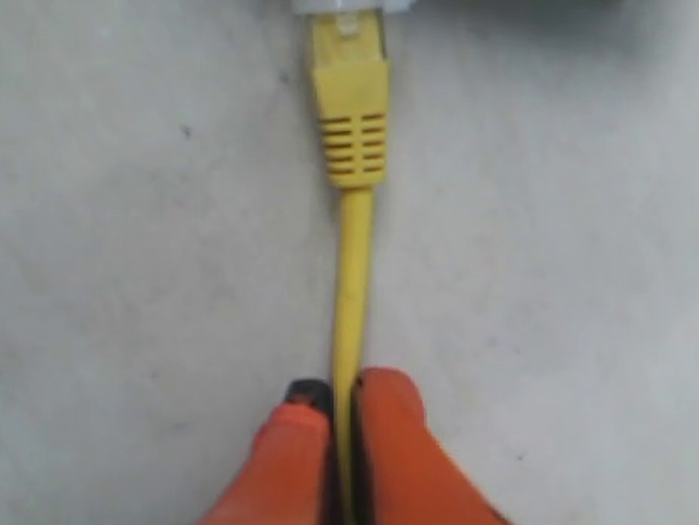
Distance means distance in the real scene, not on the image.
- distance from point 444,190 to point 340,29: 3.8 cm.
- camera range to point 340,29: 10.5 cm.
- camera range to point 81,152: 11.5 cm.
